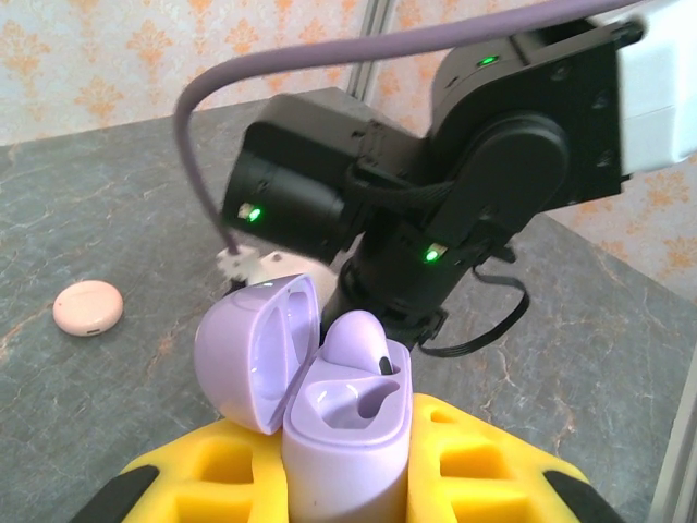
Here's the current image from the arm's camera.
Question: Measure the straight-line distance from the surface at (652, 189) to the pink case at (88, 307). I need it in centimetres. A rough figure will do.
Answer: As the crow flies, the surface at (652, 189) to the pink case at (88, 307) is 70 cm.

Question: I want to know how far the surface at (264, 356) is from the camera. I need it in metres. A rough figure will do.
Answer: From where the picture was taken, the surface at (264, 356) is about 0.07 m away.

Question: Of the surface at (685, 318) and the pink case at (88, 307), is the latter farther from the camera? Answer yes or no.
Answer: No

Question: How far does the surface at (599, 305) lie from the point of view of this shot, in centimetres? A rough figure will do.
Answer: The z-distance from the camera to the surface at (599, 305) is 52 cm.

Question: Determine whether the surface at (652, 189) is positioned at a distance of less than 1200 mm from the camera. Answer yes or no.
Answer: Yes

